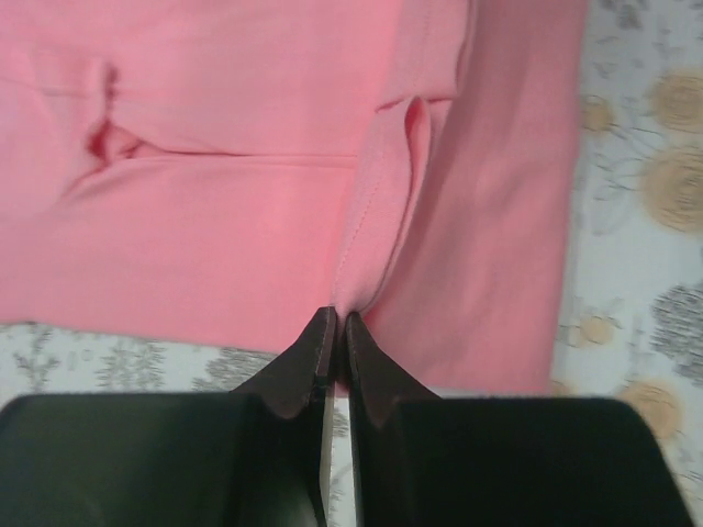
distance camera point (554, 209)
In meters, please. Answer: 0.194
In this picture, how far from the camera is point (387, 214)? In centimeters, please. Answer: 17.1
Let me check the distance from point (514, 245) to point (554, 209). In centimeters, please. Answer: 2.7
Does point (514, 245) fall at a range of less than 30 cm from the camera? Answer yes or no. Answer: yes
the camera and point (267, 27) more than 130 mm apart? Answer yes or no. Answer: yes
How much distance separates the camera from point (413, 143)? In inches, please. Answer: 6.9
